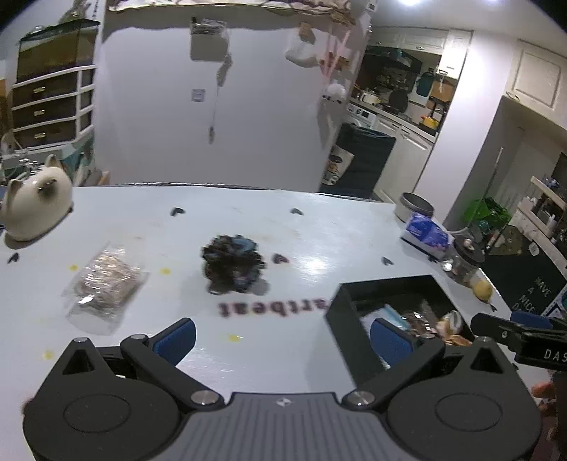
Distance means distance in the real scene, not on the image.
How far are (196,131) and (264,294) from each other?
3.129ft

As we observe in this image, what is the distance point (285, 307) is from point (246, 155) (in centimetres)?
97.5

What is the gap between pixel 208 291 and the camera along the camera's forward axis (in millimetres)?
372

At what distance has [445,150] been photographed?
5.366 feet

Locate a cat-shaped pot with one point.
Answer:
(33, 209)

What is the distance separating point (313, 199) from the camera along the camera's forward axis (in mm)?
655

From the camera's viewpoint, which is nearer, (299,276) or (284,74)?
(299,276)

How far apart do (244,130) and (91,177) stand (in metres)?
0.732

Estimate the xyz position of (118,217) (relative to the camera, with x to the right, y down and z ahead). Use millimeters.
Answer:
(-321, -81, 442)

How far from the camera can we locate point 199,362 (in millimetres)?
288

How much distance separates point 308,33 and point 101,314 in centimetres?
119.8

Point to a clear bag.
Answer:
[104, 284]

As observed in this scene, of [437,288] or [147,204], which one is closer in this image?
[437,288]

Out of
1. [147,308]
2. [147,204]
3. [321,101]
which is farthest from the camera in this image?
[321,101]

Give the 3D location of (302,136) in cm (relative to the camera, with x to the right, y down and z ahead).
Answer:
(9.2, -58.3, 116.5)

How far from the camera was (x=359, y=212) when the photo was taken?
26.17 inches

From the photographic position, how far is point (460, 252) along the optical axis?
511 mm

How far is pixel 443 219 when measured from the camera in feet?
5.654

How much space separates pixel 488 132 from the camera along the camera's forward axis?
4.026 feet
